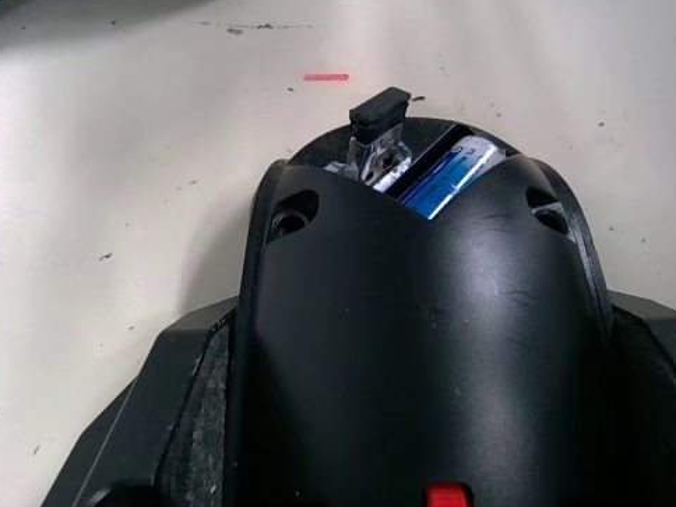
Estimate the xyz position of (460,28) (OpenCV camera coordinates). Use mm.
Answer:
(37, -67, 162)

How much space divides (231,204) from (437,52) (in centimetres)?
7.6

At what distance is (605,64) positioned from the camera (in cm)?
15.2

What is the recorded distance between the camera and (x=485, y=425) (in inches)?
2.86

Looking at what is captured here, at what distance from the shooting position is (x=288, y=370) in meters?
0.078

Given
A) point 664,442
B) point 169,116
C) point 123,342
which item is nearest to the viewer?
point 664,442

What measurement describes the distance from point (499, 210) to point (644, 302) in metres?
0.029

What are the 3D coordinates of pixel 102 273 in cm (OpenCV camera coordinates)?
(-5.1, 0.4, 12.0)

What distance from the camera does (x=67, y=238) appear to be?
0.411 feet

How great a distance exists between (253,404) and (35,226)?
81 mm

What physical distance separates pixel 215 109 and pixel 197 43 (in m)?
0.028

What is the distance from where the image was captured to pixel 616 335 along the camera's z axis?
0.268 ft

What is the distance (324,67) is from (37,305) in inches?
3.70

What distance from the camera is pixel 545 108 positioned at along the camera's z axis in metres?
0.144

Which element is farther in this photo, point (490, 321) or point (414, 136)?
point (414, 136)

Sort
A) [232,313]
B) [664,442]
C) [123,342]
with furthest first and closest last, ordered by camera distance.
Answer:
[123,342] > [232,313] > [664,442]

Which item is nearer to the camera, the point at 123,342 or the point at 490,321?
the point at 490,321

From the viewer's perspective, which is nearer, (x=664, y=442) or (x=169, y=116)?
(x=664, y=442)

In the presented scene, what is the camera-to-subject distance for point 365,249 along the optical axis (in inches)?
3.37

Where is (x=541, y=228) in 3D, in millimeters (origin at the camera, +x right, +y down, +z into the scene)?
(34, -4, 89)

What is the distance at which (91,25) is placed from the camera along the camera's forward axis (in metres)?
0.165

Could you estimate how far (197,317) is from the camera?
8.5cm
